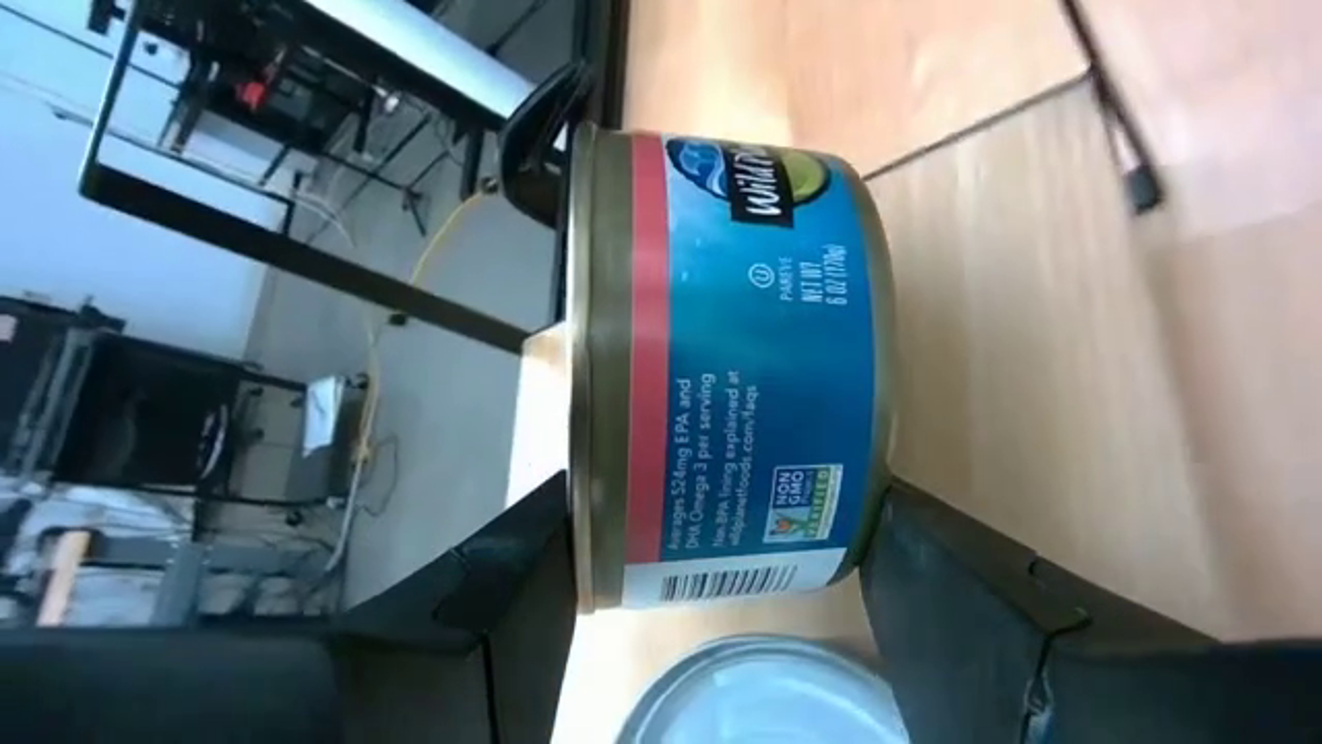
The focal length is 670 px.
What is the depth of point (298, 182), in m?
3.568
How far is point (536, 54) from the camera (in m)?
2.333
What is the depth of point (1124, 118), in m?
0.163
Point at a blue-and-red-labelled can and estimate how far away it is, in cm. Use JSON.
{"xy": [732, 298], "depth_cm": 8.0}
